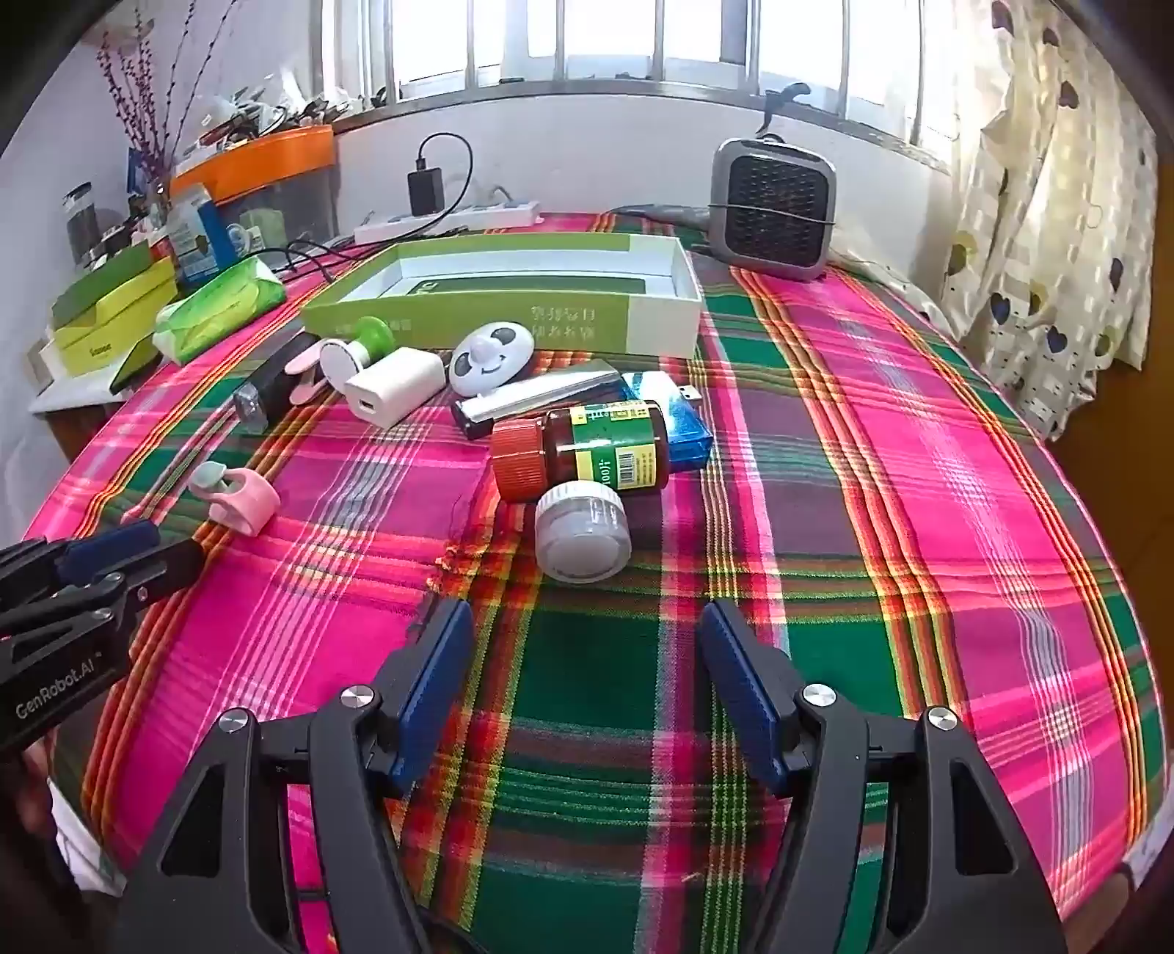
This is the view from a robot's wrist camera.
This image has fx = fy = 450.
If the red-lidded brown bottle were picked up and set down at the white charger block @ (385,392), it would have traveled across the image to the left.
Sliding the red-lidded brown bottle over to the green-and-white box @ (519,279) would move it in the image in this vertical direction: up.
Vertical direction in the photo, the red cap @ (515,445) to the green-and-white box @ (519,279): up.
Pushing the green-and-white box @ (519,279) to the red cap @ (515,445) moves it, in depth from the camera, closer
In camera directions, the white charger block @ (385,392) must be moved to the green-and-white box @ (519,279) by 4 cm to the right, 12 cm up and 14 cm forward.
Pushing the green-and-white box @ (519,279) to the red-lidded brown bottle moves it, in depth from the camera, closer
